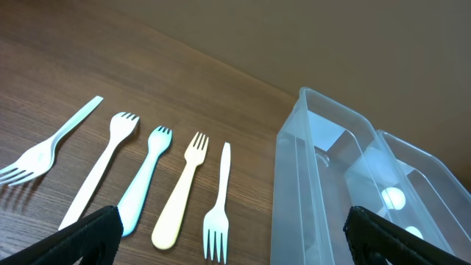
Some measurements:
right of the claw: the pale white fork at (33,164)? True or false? False.
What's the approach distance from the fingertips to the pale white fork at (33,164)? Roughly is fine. 109 mm.
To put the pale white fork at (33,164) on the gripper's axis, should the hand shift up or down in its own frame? Down.
